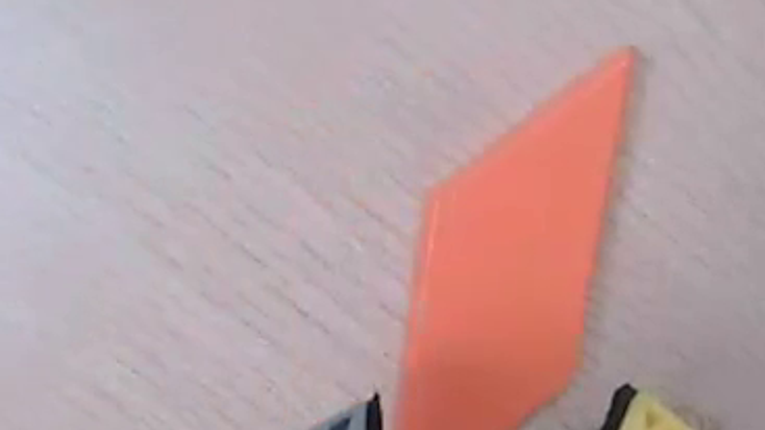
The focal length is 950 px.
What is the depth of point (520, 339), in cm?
13.7
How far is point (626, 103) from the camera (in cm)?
13.4
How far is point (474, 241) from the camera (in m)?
0.134
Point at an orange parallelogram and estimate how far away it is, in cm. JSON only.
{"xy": [503, 289], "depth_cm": 13.6}
